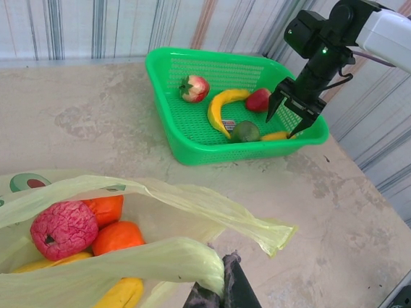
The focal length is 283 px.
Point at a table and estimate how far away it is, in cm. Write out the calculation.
Position in the image: (312, 217)
Endpoints: (4, 69), (393, 287)
Apparent span = sqrt((393 - 4)^2 + (287 - 69)^2) = 446 px
Real span: about 86.4 cm
Distance = focal length * real span / apparent span = 283 * 86.4 / 446 = 54.8 cm
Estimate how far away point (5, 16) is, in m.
0.49
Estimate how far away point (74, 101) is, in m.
0.53
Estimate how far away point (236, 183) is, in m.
0.57
